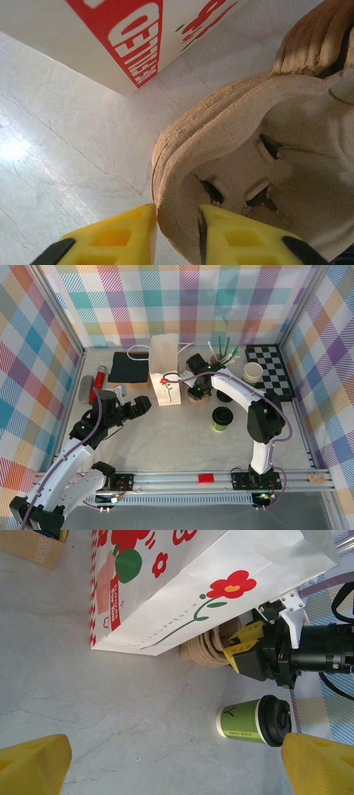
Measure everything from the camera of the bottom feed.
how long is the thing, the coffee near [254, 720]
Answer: It measures roughly 131 mm.
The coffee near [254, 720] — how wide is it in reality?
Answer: 75 mm
